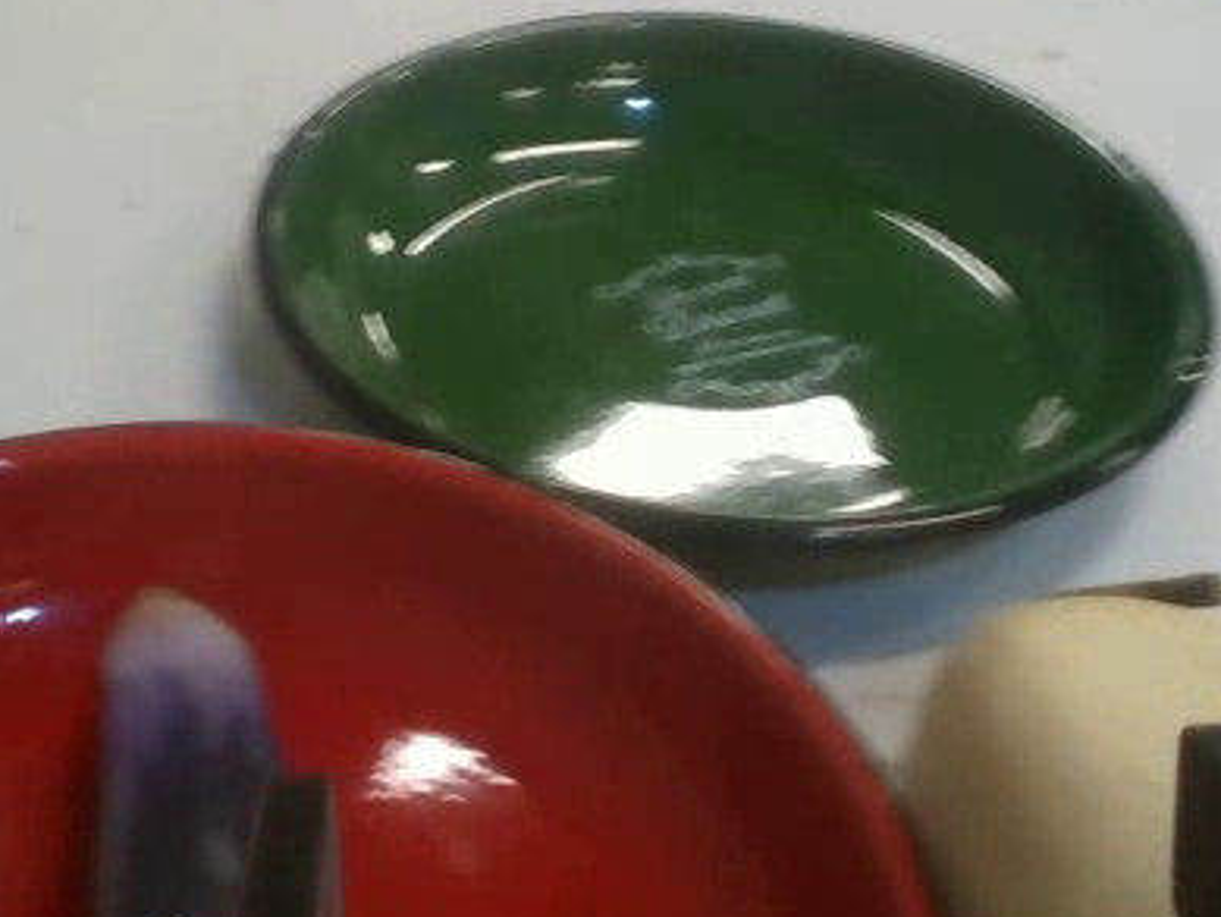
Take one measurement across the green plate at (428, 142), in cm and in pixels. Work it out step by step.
Physical size ≈ 21.7 cm
Opposite edges: (258, 281), (1210, 281)
Size in the image = 1210 − 258 = 952 px
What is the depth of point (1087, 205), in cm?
47.6
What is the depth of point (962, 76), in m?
0.514
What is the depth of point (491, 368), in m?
0.453
